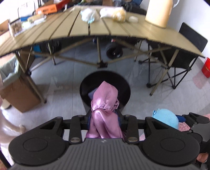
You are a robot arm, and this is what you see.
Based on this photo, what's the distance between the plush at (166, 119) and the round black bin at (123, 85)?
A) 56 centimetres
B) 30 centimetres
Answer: B
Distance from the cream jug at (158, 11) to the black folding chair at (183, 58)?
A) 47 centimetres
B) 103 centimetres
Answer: A
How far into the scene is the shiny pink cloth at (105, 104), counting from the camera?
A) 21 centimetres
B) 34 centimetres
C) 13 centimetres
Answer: C
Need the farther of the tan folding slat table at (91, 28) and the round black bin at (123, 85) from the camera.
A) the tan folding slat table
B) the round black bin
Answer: B
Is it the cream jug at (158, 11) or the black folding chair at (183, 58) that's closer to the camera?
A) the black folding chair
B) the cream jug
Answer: B
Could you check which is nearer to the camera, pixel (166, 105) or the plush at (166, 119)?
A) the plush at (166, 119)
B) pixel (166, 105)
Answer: A
